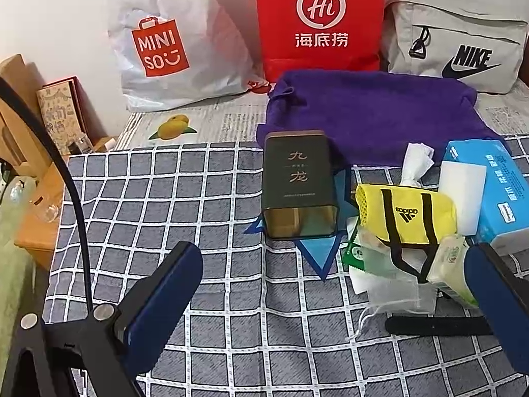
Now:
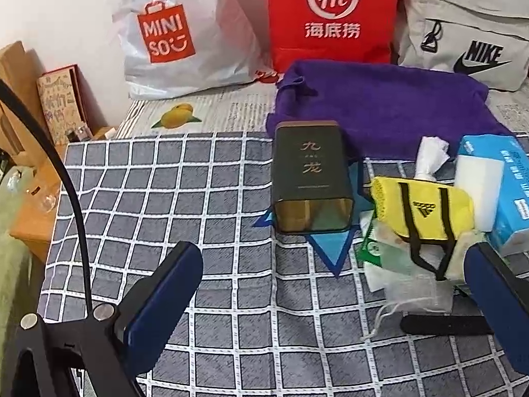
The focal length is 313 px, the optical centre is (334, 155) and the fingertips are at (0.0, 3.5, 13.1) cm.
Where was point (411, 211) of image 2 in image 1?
[393, 217]
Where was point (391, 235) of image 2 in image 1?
[374, 240]
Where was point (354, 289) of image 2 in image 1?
[340, 292]
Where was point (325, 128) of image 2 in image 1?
[312, 138]
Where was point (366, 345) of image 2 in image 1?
[352, 345]
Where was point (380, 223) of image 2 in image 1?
[363, 229]
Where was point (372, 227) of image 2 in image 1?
[356, 232]
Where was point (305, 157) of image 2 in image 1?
[293, 166]
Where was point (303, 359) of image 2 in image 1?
[291, 358]
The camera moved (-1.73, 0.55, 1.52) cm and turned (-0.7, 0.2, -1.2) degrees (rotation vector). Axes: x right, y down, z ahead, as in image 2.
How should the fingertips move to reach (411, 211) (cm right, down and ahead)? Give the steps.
Match in image 1: (393, 217)
Lens distortion: small
Corrected for the turn = (393, 217) rotated by (0.7, -0.2, 1.2) degrees = (390, 214)
Shift in x = 390 - 411 = -21 px
Pixels from centre = 390 - 334 = 56 px
Depth = (focal length * move right - pixels from centre * move ahead) / shift = (313 * (-1.73) - 56 * 1.52) / (-21) = (-541.49 - 85.12) / (-21) = -626.61 / (-21) = 29.8 cm
Right of the camera: about 7.6 cm
Down from the camera: about 5.6 cm
From the fingertips = (right, down, depth) - fingertips = (7.6, 5.6, 29.8) - (0.0, 3.5, 13.1) = (7.6, 2.1, 16.7) cm
Between the fingers? no
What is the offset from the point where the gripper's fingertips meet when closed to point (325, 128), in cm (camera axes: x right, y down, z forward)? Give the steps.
Match in image 1: (312, 138)
Lens distortion: small
Corrected for the turn = (312, 138) rotated by (0.7, -0.2, 1.2) degrees = (311, 134)
Shift in x = 311 - 325 = -14 px
Pixels from centre = 311 - 334 = -23 px
Depth = (focal length * move right - pixels from centre * move ahead) / shift = (313 * (-1.73) - (-23) * 1.52) / (-14) = (-541.49 - (-34.96)) / (-14) = -506.53 / (-14) = 36.2 cm
Right of the camera = (x - centre x) * depth / focal length = (325 - 334) * 36.2 / 313 = -1.0 cm
Down from the camera = (y - centre y) * depth / focal length = (128 - 155) * 36.2 / 313 = -3.1 cm
From the fingertips = (right, down, depth) - fingertips = (-1.0, -3.1, 36.2) - (0.0, 3.5, 13.1) = (-1.0, -6.6, 23.1) cm
Between the fingers? no
